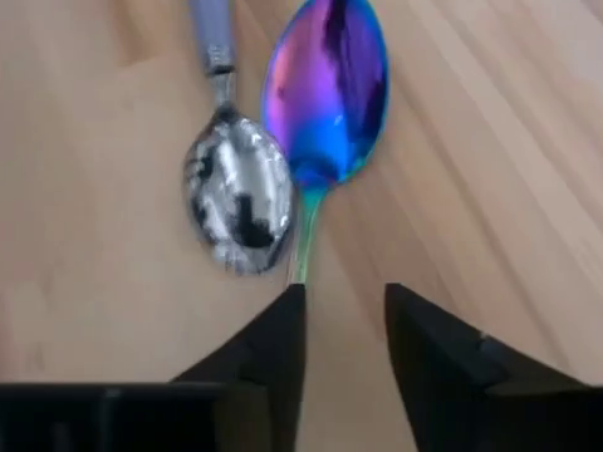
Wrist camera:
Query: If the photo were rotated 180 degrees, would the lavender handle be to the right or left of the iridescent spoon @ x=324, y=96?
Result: right
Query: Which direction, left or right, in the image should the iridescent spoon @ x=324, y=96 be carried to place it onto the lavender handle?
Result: left
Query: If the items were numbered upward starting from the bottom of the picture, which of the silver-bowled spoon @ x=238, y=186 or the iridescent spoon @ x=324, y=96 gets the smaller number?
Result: the silver-bowled spoon
